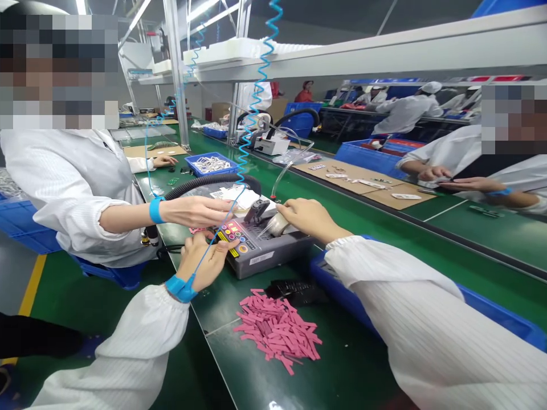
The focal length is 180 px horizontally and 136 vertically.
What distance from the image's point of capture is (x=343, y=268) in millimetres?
270

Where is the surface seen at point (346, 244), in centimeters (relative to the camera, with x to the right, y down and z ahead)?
(9.3, 7.3, 29.8)

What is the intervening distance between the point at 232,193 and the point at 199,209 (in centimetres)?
23.1

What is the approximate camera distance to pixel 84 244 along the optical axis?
0.872 ft

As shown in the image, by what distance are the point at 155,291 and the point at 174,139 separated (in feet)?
5.10

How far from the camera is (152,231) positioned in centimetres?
44.3

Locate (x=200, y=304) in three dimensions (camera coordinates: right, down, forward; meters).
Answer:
(-0.139, 0.262, 0.330)

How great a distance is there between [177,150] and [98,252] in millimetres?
877

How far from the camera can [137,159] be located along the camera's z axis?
2.282ft

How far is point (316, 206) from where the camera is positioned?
382 mm

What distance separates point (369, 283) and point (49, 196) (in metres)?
0.56

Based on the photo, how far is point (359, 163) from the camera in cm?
210.4

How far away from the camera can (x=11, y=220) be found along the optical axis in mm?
589

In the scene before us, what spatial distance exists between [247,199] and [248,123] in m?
1.45

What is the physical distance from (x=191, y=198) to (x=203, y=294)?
0.877ft

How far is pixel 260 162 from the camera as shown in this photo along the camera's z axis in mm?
1246

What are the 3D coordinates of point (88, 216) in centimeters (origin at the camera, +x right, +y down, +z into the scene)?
(-33.5, 2.9, 24.0)

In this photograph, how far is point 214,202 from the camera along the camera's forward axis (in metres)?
0.28

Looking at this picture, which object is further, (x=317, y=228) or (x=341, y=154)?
(x=341, y=154)
